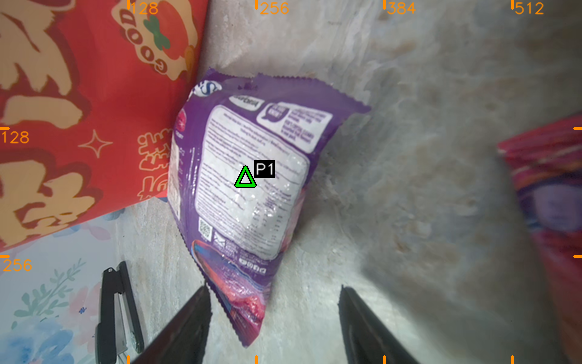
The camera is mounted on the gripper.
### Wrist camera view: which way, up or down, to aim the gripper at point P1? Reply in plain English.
Looks like up.

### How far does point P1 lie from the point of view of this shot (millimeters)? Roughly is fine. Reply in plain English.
I'd estimate 94 millimeters.

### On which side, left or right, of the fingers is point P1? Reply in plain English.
For point P1, it's left.

